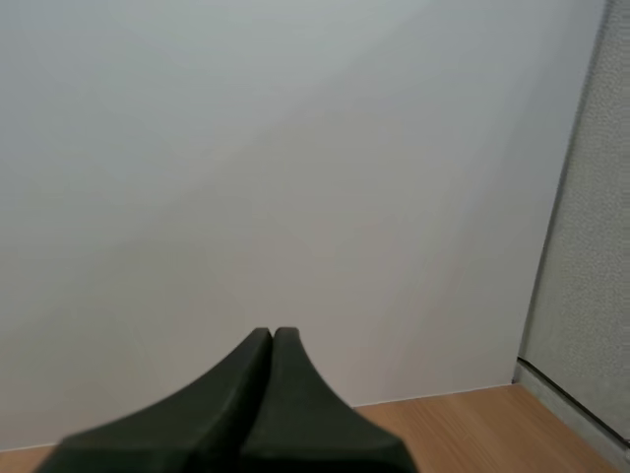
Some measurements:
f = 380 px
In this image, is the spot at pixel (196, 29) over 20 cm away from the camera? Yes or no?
yes
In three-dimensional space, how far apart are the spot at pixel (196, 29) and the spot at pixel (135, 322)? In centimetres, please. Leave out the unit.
30.9
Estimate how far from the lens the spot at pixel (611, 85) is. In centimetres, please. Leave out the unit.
39.8
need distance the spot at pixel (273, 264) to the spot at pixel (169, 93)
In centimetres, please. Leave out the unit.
20.2
